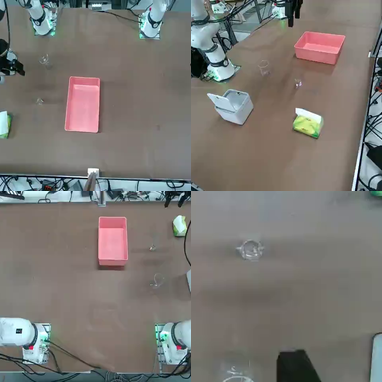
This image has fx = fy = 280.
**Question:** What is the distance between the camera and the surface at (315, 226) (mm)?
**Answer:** About 539 mm

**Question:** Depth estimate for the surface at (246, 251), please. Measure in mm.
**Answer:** About 532 mm

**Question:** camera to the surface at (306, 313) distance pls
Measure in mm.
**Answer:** About 590 mm

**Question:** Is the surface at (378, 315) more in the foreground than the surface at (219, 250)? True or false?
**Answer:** False

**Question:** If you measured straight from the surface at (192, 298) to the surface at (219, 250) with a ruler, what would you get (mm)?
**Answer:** About 116 mm

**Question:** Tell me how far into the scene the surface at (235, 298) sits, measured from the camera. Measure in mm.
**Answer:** About 557 mm

